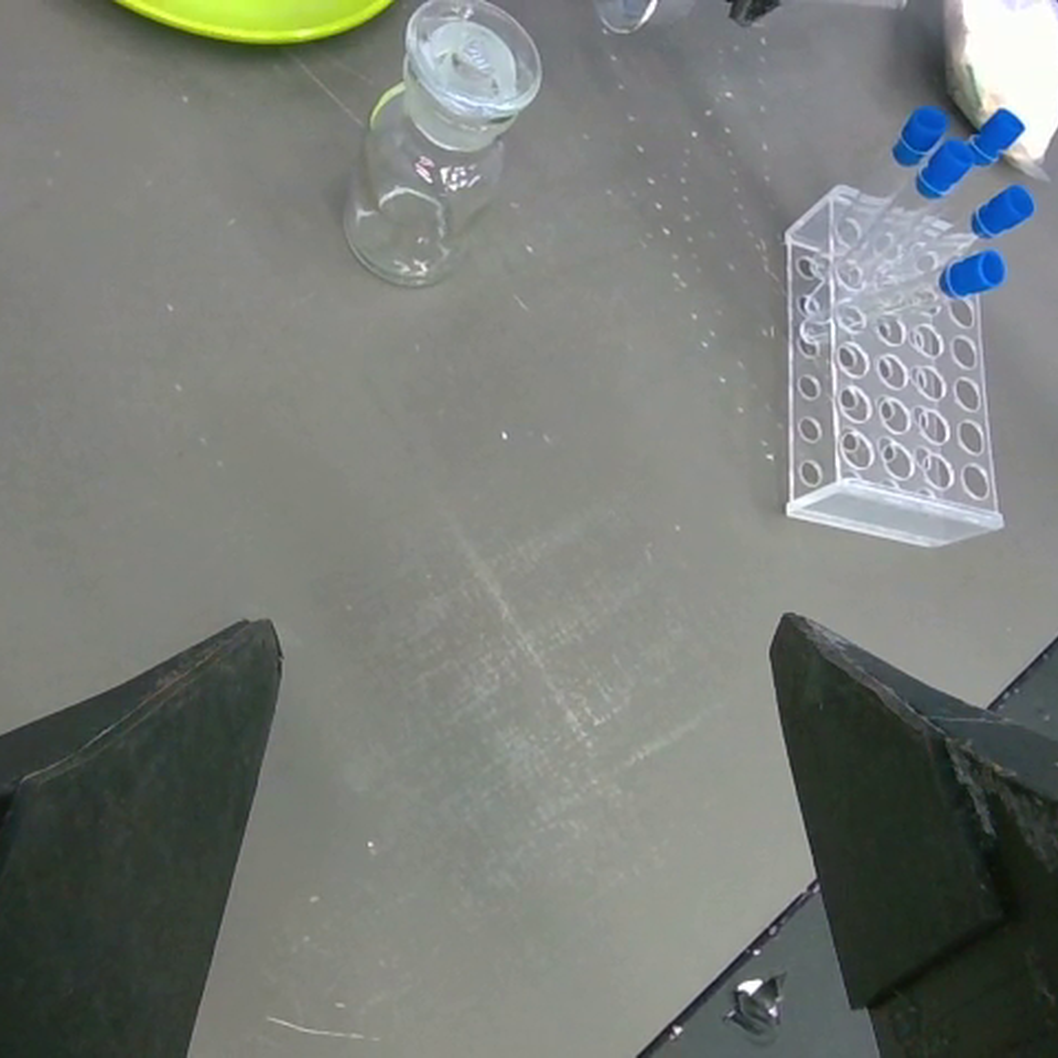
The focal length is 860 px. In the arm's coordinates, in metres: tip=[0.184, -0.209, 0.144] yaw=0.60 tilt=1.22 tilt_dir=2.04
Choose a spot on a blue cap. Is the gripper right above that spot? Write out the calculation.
Blue cap: pixel (924, 131)
Going straight down, the gripper lands at: (382, 718)
Gap right in the picture ≈ 0.157 m
Gap up in the picture ≈ 0.192 m
Picture right, in the arm's axes = (cos(yaw), sin(yaw)) = (cos(0.60), sin(0.60)) = (0.825, 0.565)
Picture up, in the arm's axes = (-sin(yaw), cos(yaw)) = (-0.565, 0.825)
Move = gap right × picture right + gap up × picture up = 0.157 × (0.825, 0.565) + 0.192 × (-0.565, 0.825) = (0.021, 0.247) m
Goal = tip + move = (0.184, -0.209) + (0.021, 0.247) = (0.205, 0.038) m
Distance to move = √(0.021² + 0.247²) = 0.248 m
Lined up (within 0.02 m)? 0.248 ≥ 0.02, so no
